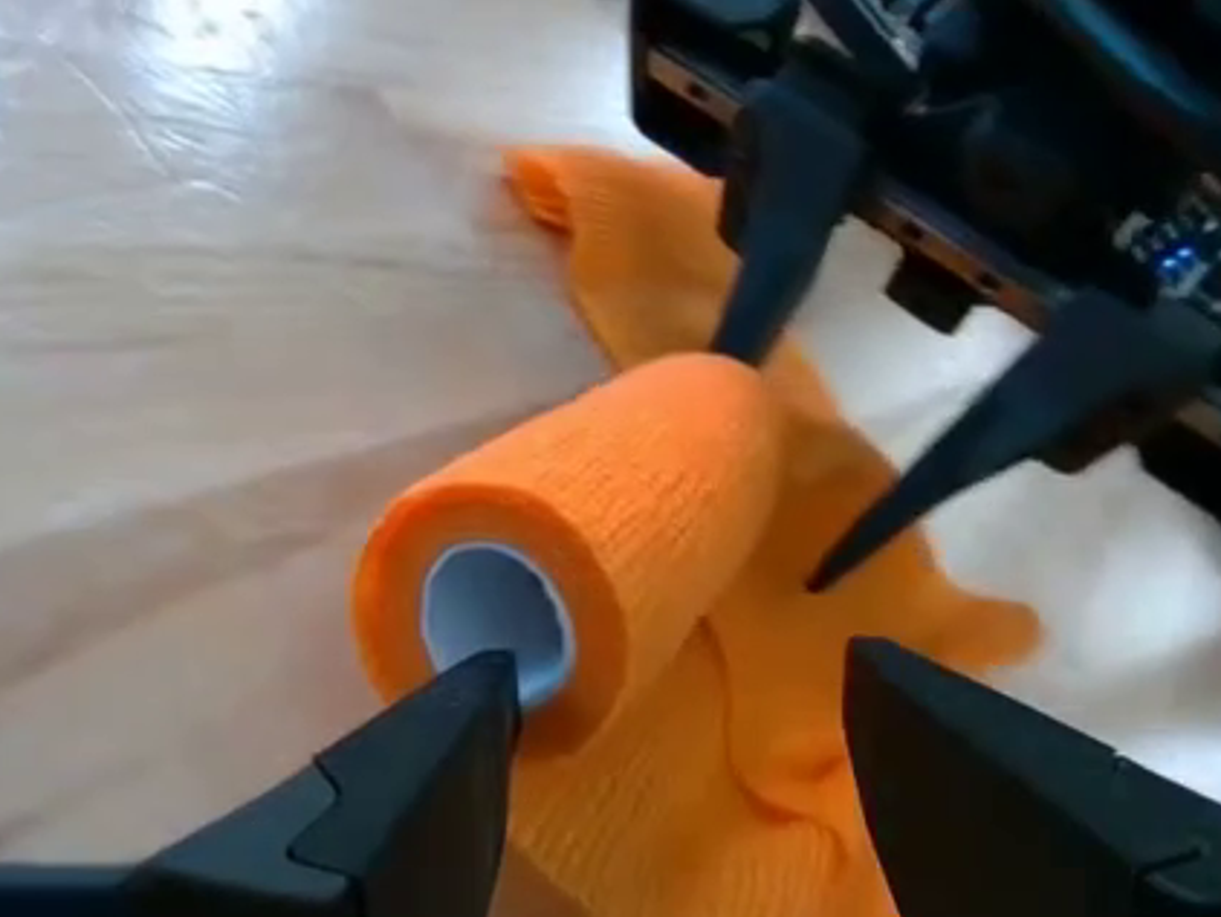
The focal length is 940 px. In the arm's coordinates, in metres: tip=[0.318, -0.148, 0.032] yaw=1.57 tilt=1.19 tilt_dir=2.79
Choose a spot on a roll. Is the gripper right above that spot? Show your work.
Roll: pixel (606, 510)
Where the gripper would land: (632, 700)
Gap right in the image ≈ -0.010 m
Gap up in the image ≈ 0.020 m
Image right, in the arm's axes = (cos(yaw), sin(yaw)) = (cos(1.57), sin(1.57)) = (0.001, 1.000)
Image up, in the arm's axes = (-sin(yaw), cos(yaw)) = (-1.000, 0.001)
Move = gap right × image right + gap up × image up = -0.010 × (0.001, 1.000) + 0.020 × (-1.000, 0.001) = (-0.020, -0.010) m
Goal = tip + move = (0.318, -0.148) + (-0.020, -0.010) = (0.298, -0.158) m
Length of the move = √((-0.020)² + (-0.010)²) = 0.022 m
Lined up (within 0.02 m)? 0.022 ≥ 0.02, so no
